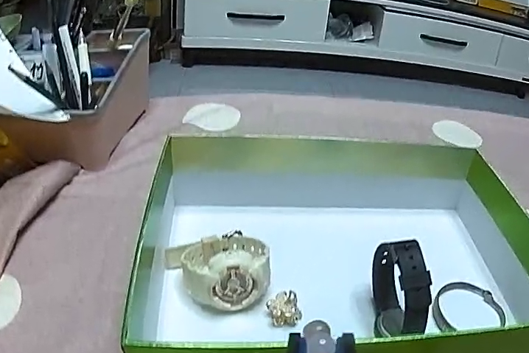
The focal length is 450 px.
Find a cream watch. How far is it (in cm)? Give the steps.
Position in the image: (226, 270)
Opposite edges: (184, 282), (269, 265)
Size in pixels = √((269 - 184)² + (282 - 265)²) = 87 px
True size ≈ 5.9 cm
Depth = focal length · true size / size in pixels = 450 · 5.9 / 87 = 30.5 cm
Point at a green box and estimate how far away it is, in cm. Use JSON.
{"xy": [345, 187], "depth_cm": 40.0}
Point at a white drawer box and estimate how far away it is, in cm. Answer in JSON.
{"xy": [214, 14], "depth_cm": 165.2}
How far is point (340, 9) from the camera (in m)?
1.828
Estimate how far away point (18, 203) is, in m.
0.338
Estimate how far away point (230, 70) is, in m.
1.821
